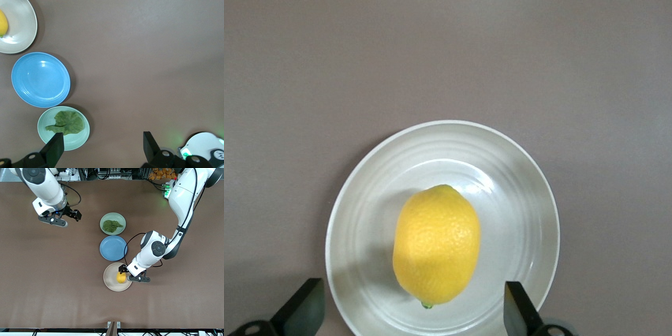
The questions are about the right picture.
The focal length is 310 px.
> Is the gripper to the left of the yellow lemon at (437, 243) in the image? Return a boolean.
true
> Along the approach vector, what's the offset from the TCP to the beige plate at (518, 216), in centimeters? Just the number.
10.9
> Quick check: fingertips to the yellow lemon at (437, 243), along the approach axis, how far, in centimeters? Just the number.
3.1
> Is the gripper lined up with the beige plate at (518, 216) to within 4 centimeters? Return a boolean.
false
